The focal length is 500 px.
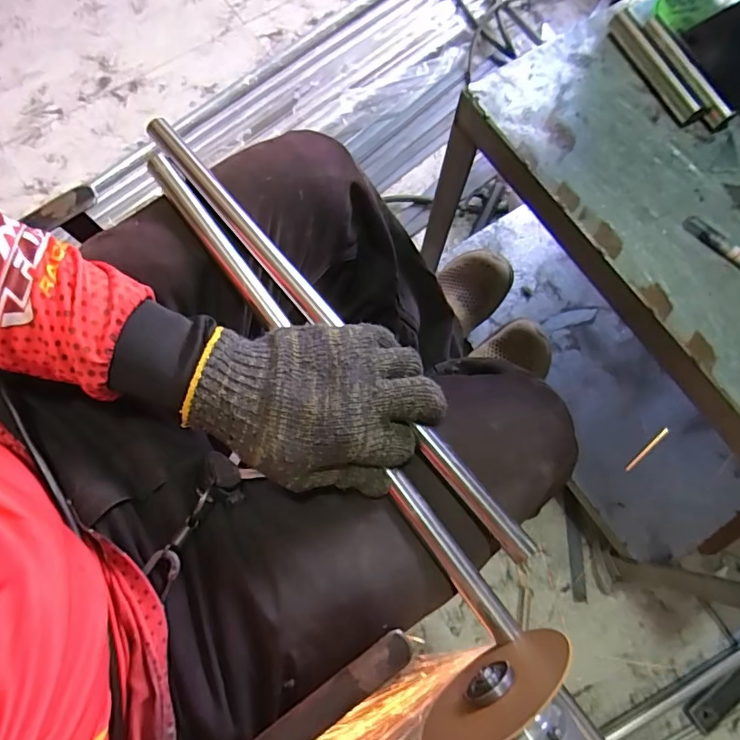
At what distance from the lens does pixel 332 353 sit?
0.325m

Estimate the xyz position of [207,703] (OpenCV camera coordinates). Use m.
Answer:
(-0.101, 0.209, 0.315)

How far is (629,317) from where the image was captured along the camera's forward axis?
1.475 feet

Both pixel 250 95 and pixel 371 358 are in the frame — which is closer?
pixel 371 358

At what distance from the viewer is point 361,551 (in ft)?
1.087

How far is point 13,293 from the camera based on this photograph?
283 millimetres

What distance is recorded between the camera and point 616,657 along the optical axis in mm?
856

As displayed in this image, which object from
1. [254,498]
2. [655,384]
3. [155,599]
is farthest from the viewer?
[655,384]

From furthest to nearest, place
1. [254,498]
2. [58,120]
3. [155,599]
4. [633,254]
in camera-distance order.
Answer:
1. [58,120]
2. [633,254]
3. [254,498]
4. [155,599]

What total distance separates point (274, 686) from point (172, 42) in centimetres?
130.7

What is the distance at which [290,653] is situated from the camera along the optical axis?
317 mm

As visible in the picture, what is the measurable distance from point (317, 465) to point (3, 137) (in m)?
1.191

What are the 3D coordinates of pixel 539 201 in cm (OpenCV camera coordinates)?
(15.7, -15.7, 46.8)

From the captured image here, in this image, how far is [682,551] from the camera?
0.746 m

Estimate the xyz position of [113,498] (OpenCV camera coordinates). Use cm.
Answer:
(-16.3, 8.2, 32.1)

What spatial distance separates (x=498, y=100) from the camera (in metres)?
0.481

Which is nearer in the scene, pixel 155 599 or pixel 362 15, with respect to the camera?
pixel 155 599

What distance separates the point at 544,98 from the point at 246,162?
29.5 cm

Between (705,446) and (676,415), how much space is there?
0.062m

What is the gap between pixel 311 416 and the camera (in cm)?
30.7

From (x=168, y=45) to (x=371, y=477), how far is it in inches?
48.23

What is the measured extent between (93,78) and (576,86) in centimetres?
109.4
